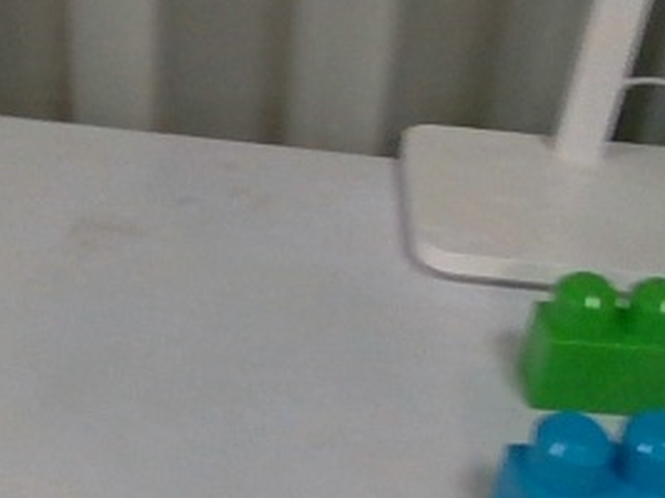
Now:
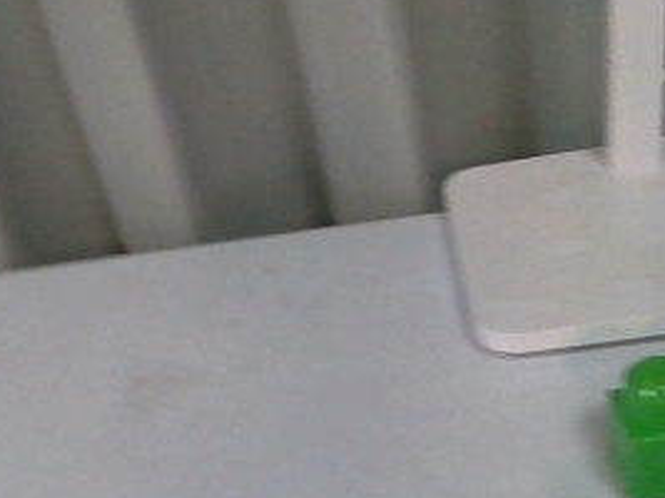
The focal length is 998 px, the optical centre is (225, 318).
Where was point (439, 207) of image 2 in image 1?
[393, 154]
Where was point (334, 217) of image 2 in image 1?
[291, 142]
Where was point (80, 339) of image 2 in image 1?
[30, 181]
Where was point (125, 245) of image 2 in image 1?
[83, 120]
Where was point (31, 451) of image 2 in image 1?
out of view
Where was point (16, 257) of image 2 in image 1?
out of view
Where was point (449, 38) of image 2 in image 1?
out of view
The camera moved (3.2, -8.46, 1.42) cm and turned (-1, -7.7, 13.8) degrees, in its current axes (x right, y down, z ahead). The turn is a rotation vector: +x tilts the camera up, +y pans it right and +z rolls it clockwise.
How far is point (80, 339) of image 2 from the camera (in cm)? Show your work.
Match in image 1: (30, 181)
Lens distortion: small
With the camera's turn undone = (30, 181) rotated by (1, 7.7, -13.8) degrees = (136, 200)
Parallax in y = 200 − 339 = -139 px
Pixels from centre = 200 − 318 = -118 px
Depth = (focal length × move down − pixels from centre × move ahead) ÷ parallax = (998 × (-8.46) − (-118) × 1.42) ÷ (-139) = (-8443.08 − (-167.56)) ÷ (-139) = -8275.52 ÷ (-139) = 59.5 cm
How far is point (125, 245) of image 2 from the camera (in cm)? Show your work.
Match in image 1: (83, 120)
Lens distortion: small
With the camera's turn undone = (83, 120) rotated by (1, 7.7, -13.8) degrees = (172, 128)
Parallax in y = 128 − 245 = -117 px
Pixels from centre = 128 − 318 = -190 px
Depth = (focal length × move down − pixels from centre × move ahead) ÷ parallax = (998 × (-8.46) − (-190) × 1.42) ÷ (-117) = (-8443.08 − (-269.8)) ÷ (-117) = -8173.28 ÷ (-117) = 69.9 cm
